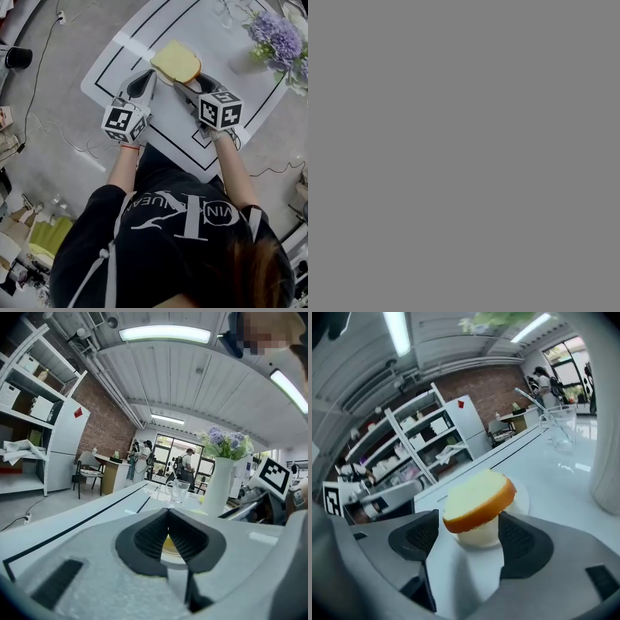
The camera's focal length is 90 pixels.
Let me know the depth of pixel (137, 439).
15.0 ft
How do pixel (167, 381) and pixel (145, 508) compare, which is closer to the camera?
pixel (145, 508)
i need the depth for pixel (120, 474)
6.5 ft
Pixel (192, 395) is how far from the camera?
6.1 ft
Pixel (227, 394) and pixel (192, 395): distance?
2.9 ft
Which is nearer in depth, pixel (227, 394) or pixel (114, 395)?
pixel (227, 394)
